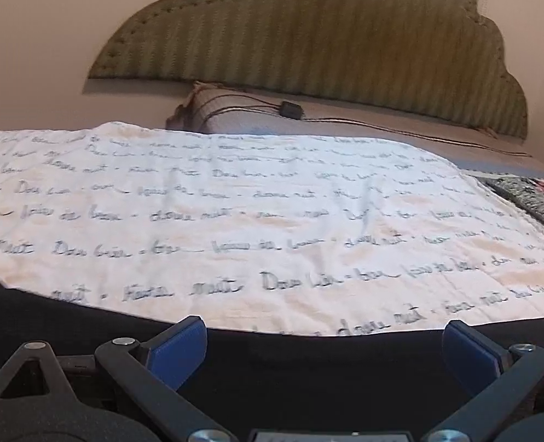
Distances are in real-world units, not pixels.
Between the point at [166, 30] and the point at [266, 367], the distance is 129 centimeters.
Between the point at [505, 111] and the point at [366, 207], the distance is 182 centimeters.
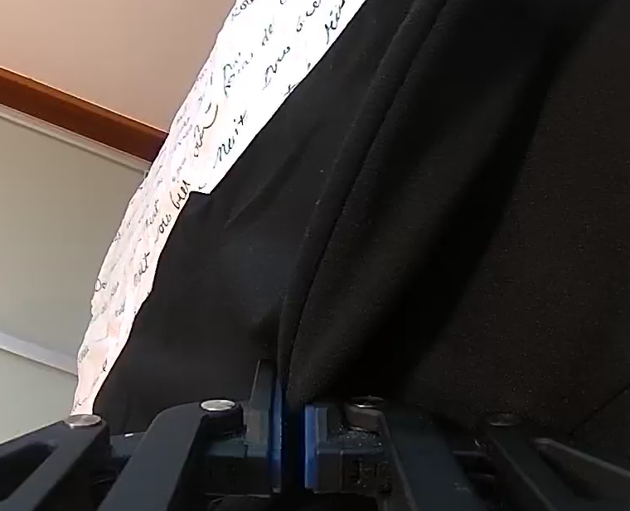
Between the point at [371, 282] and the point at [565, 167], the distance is 4 centimeters.
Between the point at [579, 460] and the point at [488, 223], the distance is 5 centimeters.
